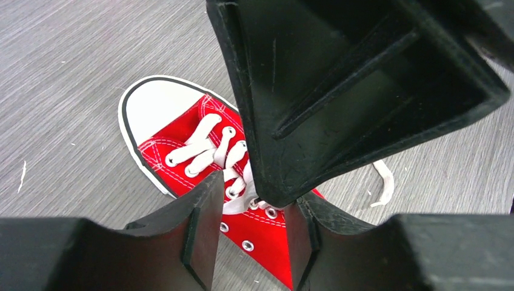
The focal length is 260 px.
Prompt: How far should you strafe to line up with the red shoe?
Response: left: 2.1 inches

Prompt: Would the red shoe remain out ahead of the end effector after it moves 5 inches forward? True or false?
Response: false

